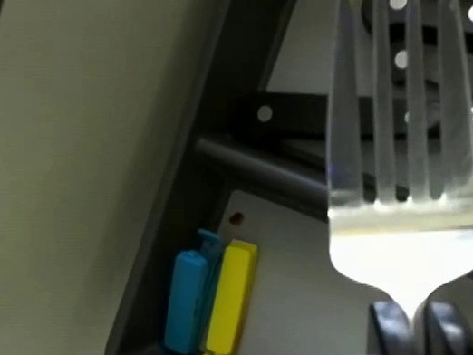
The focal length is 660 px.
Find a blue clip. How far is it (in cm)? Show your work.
Location: (198, 262)
Endpoints: (182, 354), (203, 230)
Size in the image = √((203 − 182)² + (354 − 230)²) = 126 px
Actual size ≈ 6.0 cm
Depth = focal length × actual size ÷ size in the image = 660 × 6.0 ÷ 126 = 31.4 cm
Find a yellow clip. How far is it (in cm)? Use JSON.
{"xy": [235, 282], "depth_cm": 31.4}
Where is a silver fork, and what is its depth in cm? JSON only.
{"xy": [404, 241], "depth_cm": 16.6}
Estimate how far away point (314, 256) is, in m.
0.311
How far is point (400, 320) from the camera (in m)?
0.156
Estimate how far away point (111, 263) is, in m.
0.322
